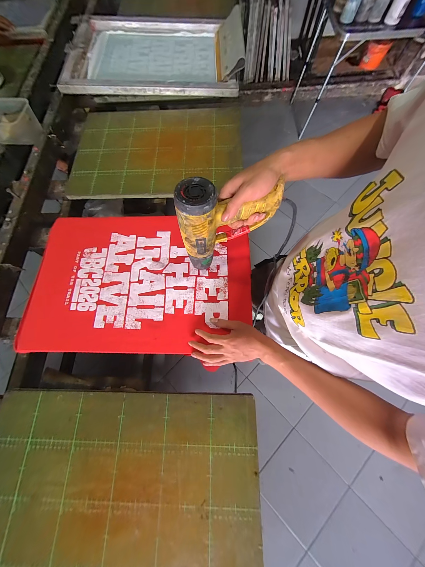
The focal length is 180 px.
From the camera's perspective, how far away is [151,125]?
691 millimetres

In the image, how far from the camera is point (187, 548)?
1.132ft

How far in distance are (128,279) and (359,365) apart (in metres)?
0.524

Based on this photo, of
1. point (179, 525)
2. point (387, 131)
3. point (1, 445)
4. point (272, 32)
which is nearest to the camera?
point (387, 131)

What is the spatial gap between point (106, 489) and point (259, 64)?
3138mm

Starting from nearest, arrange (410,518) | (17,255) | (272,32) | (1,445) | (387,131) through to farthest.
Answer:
(387,131) < (1,445) < (17,255) < (410,518) < (272,32)

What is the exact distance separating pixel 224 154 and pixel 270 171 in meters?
0.458

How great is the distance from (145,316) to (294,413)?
50.77 inches

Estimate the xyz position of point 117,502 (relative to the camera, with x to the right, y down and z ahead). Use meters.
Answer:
(-0.193, 0.446, 0.377)

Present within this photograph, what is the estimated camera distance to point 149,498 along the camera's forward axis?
37.7 centimetres

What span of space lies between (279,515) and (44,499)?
130.9cm

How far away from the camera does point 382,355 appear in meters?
0.194

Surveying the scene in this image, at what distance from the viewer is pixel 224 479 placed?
1.243 ft

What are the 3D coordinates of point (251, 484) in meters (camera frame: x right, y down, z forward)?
(0.079, 0.408, 0.376)

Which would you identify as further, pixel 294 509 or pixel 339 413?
pixel 294 509

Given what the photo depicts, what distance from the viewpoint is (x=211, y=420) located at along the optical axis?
1.354 feet

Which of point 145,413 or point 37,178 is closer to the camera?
point 145,413

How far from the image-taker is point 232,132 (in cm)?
67.3

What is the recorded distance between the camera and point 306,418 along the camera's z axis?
122.1 centimetres

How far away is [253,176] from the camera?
0.294 metres

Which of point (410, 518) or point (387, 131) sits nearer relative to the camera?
point (387, 131)

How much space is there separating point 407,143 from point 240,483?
605 millimetres

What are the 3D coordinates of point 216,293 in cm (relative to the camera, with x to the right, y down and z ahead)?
(1.2, 2.7, 50.0)
